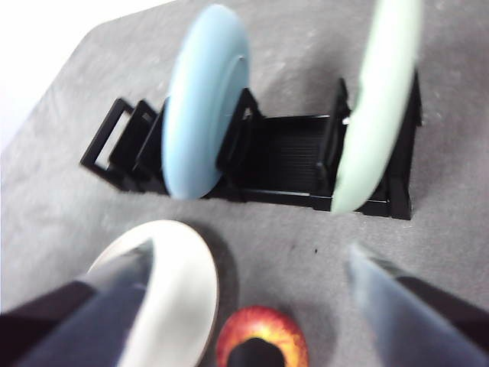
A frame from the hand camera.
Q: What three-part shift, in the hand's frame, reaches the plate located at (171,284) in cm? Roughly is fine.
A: 9 cm to the left, 17 cm down and 21 cm forward.
